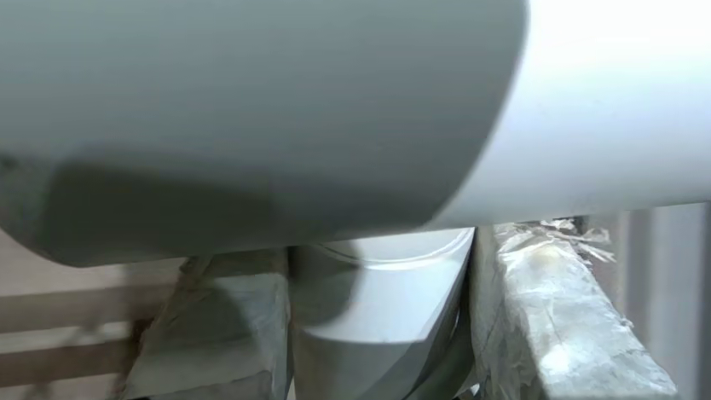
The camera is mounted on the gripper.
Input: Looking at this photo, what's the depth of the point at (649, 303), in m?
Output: approx. 0.469 m
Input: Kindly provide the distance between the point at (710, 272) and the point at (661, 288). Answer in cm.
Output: approx. 3.9 cm
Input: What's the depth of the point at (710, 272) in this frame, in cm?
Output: approx. 46.1 cm
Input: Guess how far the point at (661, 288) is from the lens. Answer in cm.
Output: approx. 46.8 cm
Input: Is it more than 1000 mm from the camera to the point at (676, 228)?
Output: no
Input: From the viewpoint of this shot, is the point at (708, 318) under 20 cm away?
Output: no
